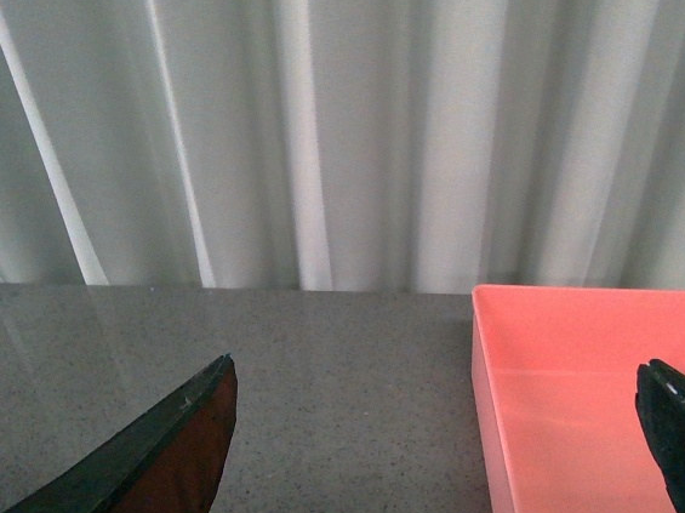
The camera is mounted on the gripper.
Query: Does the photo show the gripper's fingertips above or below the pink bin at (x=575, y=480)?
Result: Above.
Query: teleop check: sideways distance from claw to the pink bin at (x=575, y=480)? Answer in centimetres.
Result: Right by 14.7 cm.
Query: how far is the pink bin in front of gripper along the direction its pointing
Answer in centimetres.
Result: 18.0 cm.
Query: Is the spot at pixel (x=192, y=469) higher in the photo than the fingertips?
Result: No.
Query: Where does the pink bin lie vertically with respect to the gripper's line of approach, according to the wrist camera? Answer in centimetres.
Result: Down by 28.8 cm.
